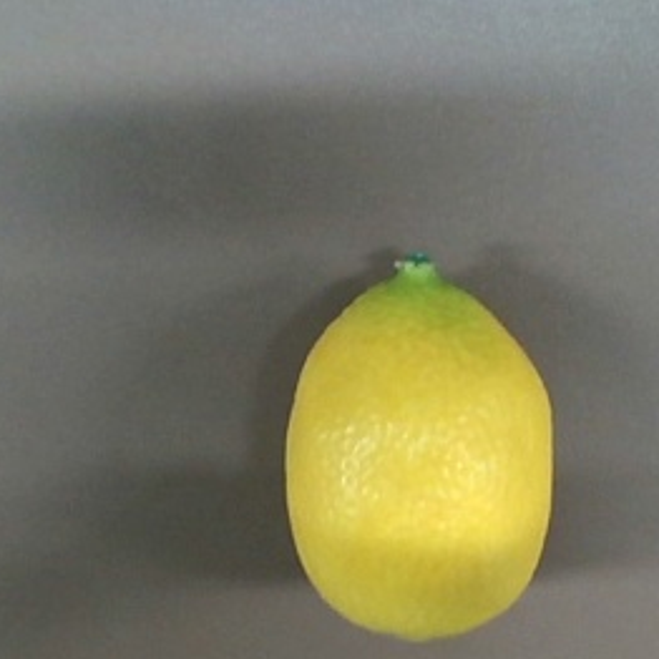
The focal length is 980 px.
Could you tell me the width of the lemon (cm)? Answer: The real-world width of the lemon is close to 6.0 centimetres.
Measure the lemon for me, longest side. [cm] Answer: The longest visible dimension of the lemon is 8.8 centimetres.
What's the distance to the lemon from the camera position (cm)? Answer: The range from the camera to the lemon is 20.5 centimetres.
